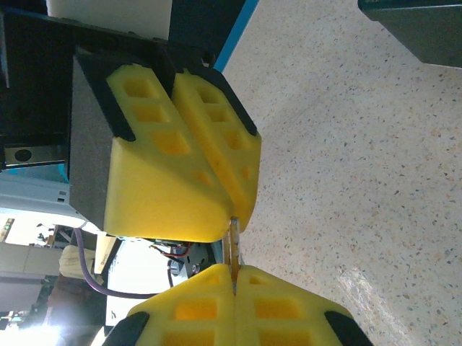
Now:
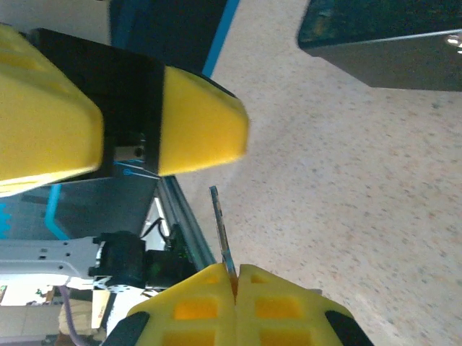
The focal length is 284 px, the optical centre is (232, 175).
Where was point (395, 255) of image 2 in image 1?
[422, 235]
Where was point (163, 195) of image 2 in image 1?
hidden
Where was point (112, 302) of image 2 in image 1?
[116, 251]
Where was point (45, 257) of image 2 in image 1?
[63, 199]
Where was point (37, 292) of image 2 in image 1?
[39, 236]
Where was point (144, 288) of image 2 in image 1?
[154, 241]
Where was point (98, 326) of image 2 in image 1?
[100, 272]
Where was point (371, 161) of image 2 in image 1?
[410, 140]
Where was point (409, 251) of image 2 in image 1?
[438, 232]
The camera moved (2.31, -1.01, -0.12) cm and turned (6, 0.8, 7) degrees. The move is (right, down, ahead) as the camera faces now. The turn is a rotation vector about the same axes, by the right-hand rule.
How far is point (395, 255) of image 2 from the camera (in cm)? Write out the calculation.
Same point in image 1: (422, 235)
Lens distortion: small
Without the rotation = (422, 235) rotated by (-6, -0.8, -7) degrees = (428, 242)
Parallax in x = 428 - 395 = 33 px
Pixels from centre = 428 - 232 = 196 px
Depth = (focal length * move right - pixels from centre * move ahead) / parallax = (284 * 2.31 - 196 * (-0.12)) / 33 = (656.04 - (-23.52)) / 33 = 679.56 / 33 = 20.6 cm
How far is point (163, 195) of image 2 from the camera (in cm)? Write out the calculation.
Same point in image 1: hidden, so can't triangulate
Depth by eye ≈ 69.8 cm
